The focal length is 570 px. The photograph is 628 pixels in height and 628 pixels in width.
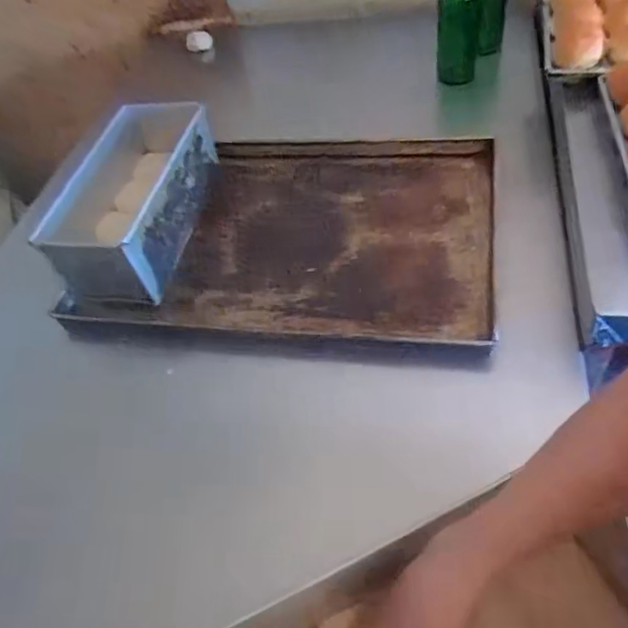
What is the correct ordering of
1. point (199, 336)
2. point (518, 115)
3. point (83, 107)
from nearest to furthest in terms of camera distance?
point (199, 336)
point (518, 115)
point (83, 107)

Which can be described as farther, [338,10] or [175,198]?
[338,10]

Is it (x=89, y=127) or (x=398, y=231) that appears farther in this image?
(x=89, y=127)

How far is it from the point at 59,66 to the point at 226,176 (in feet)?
2.588

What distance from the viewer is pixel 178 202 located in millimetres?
849

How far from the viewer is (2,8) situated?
130.2 cm

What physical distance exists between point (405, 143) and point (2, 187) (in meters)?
1.200

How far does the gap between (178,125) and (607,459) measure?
807 millimetres

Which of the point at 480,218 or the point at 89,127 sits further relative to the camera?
the point at 89,127

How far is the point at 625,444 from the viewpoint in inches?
14.66

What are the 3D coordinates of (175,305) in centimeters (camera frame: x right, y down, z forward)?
(-19.0, -1.3, 78.3)

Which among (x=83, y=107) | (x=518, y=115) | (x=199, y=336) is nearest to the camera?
(x=199, y=336)

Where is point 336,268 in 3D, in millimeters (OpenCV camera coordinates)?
(32, -65, 804)

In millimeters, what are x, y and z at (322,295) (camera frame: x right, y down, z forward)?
(11, -25, 779)

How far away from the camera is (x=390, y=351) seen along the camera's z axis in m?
0.701

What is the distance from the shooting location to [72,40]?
1.375 m

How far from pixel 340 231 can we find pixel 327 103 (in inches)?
31.98

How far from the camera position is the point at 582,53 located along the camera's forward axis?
0.843 m

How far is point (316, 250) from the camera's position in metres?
0.826

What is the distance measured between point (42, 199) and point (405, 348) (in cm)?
108.9

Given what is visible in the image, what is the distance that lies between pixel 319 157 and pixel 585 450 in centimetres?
68.8

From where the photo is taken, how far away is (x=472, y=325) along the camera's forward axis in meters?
0.707

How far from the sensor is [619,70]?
2.513 feet
